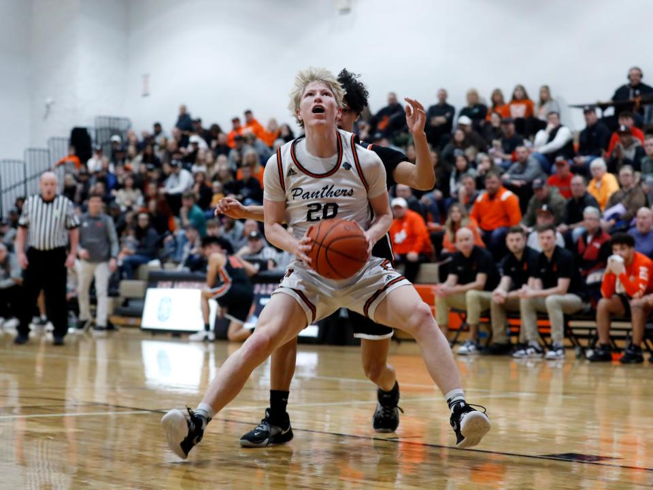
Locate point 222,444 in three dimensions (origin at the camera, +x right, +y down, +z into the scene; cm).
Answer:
(-45, 86, 388)

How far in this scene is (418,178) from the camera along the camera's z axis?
392 cm

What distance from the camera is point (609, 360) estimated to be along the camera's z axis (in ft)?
32.4

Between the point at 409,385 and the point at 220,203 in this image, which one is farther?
the point at 409,385

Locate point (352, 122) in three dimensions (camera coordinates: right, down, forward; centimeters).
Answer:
(13, -63, 461)

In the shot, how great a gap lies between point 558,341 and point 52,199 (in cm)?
613

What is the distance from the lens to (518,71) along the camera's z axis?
17.9m

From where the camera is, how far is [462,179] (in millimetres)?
14156

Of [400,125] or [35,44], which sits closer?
[400,125]

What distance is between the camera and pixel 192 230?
52.5 ft

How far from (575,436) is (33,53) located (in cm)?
2489

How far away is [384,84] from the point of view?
794 inches

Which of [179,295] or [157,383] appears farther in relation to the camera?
[179,295]

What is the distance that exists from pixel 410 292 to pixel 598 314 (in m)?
6.81

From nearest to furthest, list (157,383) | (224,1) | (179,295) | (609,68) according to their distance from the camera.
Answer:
(157,383) → (179,295) → (609,68) → (224,1)

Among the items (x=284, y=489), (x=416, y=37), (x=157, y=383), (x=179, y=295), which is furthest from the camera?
(x=416, y=37)

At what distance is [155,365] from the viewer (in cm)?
816

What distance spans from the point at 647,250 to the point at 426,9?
1062 centimetres

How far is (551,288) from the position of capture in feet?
34.3

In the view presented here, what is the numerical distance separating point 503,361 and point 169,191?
37.4 feet

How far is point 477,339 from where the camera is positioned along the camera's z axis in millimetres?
11000

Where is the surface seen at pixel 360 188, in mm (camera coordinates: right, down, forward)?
(150, -245, 3920)

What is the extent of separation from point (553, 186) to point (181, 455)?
10.7 metres
